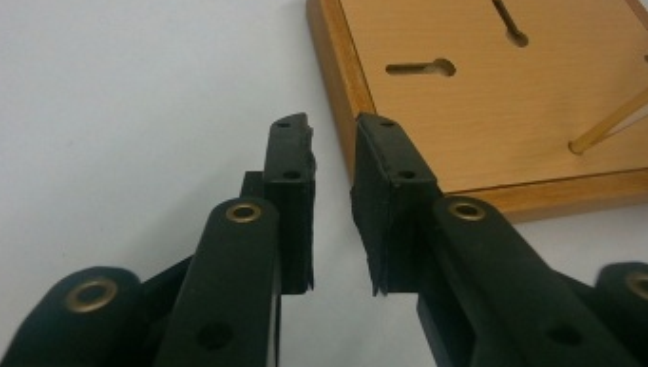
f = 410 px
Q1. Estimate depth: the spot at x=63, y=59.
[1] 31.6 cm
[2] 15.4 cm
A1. [2] 15.4 cm

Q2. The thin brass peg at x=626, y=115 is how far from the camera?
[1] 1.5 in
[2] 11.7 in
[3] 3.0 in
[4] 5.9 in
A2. [4] 5.9 in

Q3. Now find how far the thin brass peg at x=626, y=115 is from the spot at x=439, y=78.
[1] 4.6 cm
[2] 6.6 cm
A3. [2] 6.6 cm

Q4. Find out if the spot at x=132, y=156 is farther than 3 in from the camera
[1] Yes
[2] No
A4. [1] Yes

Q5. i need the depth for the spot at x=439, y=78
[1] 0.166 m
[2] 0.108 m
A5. [1] 0.166 m

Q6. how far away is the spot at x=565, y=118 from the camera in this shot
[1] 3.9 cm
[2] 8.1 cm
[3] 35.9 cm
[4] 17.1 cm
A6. [4] 17.1 cm

